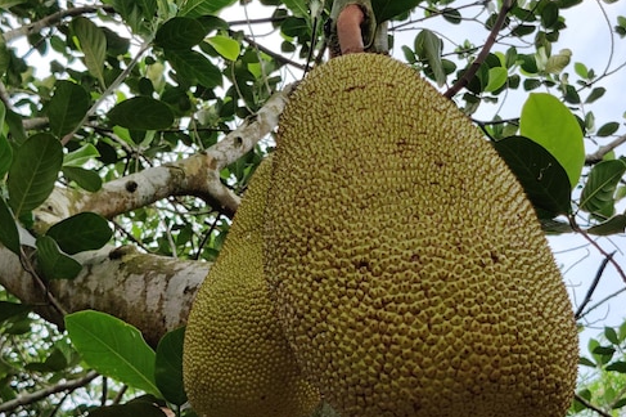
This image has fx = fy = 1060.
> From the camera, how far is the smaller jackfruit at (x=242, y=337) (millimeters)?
1118 millimeters
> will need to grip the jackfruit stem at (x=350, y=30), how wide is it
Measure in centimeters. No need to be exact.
3 centimeters
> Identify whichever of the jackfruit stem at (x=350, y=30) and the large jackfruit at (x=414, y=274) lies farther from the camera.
the jackfruit stem
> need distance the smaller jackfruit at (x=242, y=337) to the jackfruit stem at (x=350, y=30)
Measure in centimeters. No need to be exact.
41 centimeters
